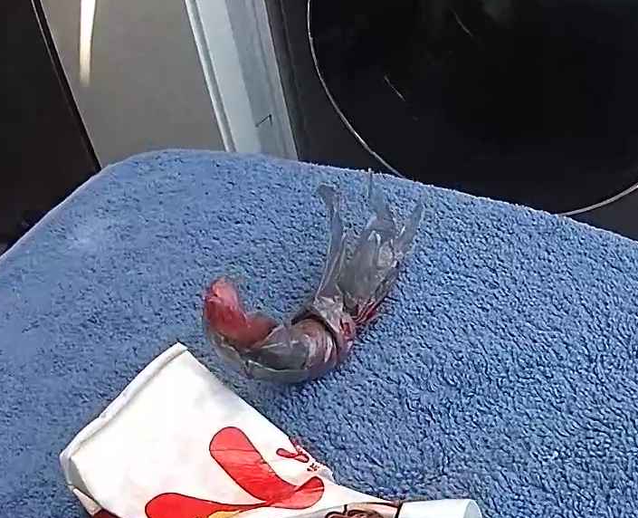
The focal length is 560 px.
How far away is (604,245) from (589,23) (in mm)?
423

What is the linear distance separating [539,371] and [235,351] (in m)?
0.103

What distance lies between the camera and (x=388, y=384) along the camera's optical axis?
18.6 centimetres

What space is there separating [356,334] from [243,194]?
0.475ft

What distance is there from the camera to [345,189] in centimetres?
29.9

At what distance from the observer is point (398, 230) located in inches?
9.82

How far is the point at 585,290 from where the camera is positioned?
0.206 metres

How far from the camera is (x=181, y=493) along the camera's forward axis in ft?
0.479

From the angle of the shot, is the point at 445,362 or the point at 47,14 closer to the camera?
the point at 445,362

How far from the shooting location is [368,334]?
0.212m

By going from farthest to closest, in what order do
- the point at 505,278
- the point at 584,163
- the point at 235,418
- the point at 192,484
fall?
the point at 584,163 > the point at 505,278 > the point at 235,418 > the point at 192,484

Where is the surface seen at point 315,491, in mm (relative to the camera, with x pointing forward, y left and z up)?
(135, 2, -59)

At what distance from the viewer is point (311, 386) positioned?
0.644 ft

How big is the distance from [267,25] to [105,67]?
0.265m

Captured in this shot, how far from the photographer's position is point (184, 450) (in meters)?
0.159

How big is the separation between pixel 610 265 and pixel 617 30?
431mm

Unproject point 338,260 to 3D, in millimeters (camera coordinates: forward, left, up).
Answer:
(212, -7, -1)

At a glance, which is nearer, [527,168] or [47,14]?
[527,168]

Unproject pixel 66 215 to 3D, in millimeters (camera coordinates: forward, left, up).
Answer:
(375, 181, 42)

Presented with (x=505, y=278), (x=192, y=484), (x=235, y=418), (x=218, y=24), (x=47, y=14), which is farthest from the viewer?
(x=47, y=14)

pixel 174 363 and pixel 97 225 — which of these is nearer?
pixel 174 363

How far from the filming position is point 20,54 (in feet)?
3.134

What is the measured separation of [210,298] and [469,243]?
0.127 metres
